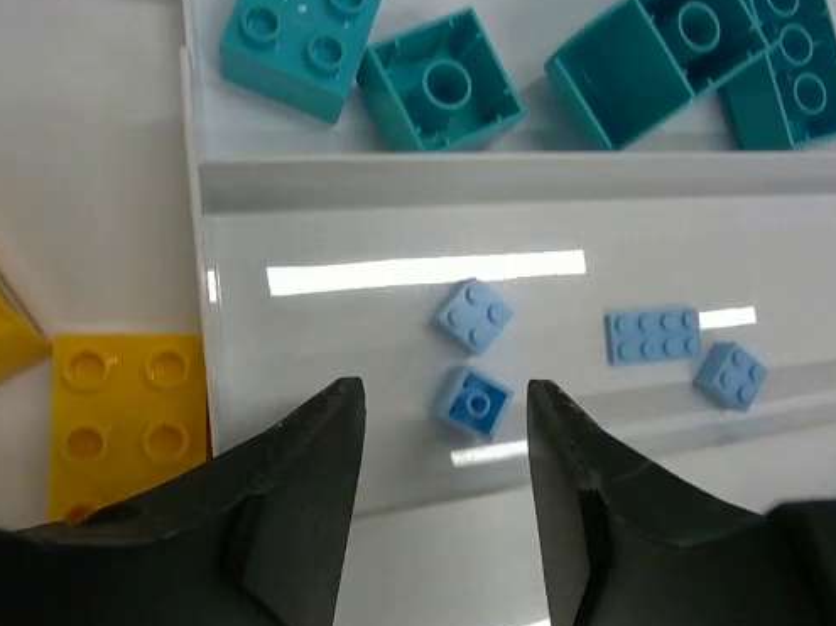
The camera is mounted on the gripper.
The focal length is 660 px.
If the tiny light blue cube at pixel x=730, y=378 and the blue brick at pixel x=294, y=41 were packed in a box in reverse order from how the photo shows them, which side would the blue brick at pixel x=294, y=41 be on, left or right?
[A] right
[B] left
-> A
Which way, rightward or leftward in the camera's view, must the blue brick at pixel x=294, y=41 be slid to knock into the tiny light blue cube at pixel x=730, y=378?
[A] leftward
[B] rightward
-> B
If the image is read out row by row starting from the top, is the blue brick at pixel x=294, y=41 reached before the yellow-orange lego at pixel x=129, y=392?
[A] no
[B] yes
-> B
